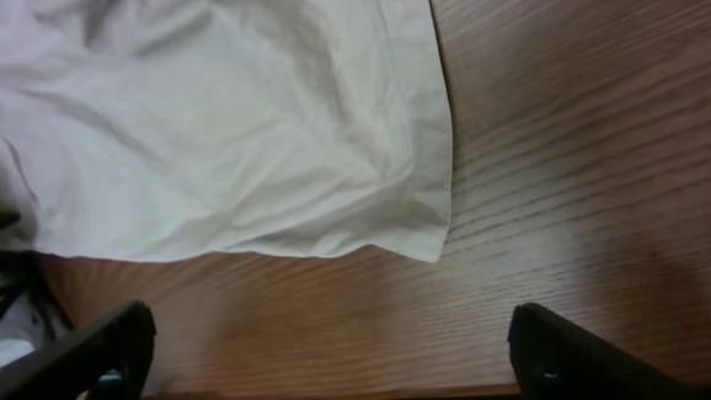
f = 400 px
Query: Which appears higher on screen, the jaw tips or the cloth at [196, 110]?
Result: The cloth at [196, 110].
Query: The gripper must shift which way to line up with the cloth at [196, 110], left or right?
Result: Left.
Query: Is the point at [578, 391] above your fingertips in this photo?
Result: No.
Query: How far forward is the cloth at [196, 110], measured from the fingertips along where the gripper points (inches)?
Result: Approx. 9.1 inches.
